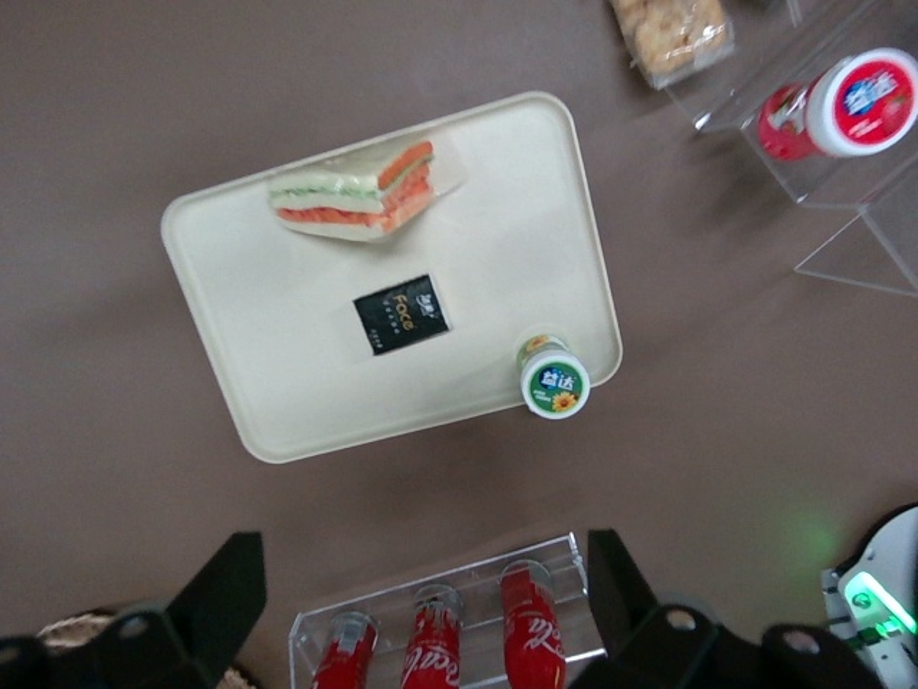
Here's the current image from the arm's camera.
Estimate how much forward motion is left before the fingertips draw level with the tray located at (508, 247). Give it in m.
0.362
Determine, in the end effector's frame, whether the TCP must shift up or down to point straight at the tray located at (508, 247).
up
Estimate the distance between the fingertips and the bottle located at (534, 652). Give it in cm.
36.5
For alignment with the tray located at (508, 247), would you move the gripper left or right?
right
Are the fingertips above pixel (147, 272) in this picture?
no
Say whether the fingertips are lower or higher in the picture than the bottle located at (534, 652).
higher
